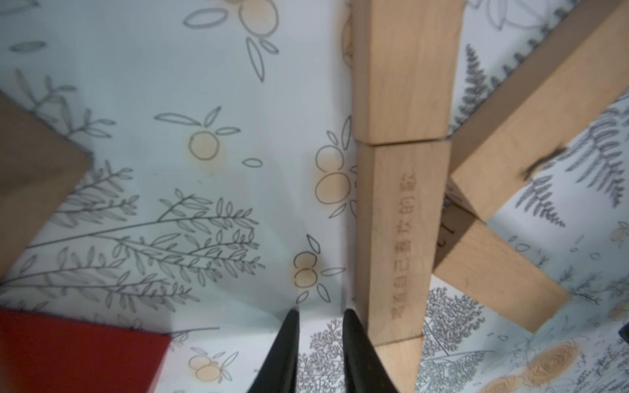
how much to move the arm left or right and up or down so it lines up with the plain wooden block at (x=407, y=33)
(Unit: centimeters) Number only. Positive means left and up. [-2.1, 9.7]
